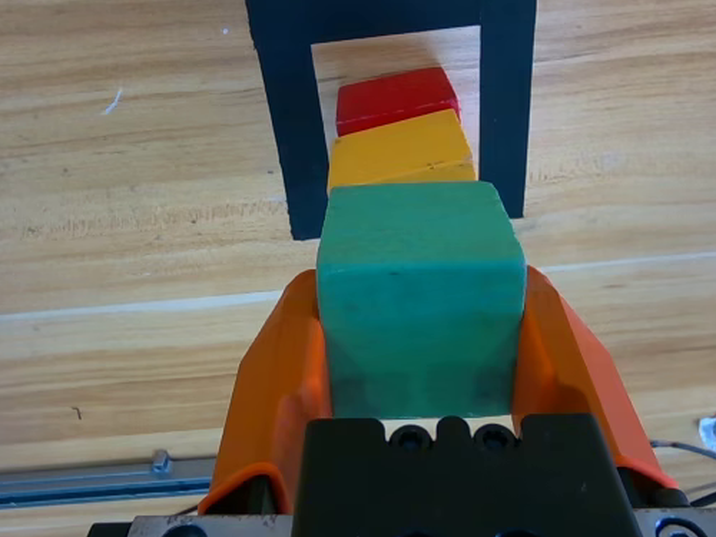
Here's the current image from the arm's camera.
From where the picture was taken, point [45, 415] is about 31.7 centimeters away.
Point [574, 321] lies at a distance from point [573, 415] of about 3.5 centimeters.
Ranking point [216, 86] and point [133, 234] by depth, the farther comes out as point [133, 234].
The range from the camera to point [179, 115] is 22.1 centimeters.
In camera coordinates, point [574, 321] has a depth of 10.9 centimeters.
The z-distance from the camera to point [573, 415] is 7.8 centimeters.
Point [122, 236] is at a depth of 25.2 centimeters.
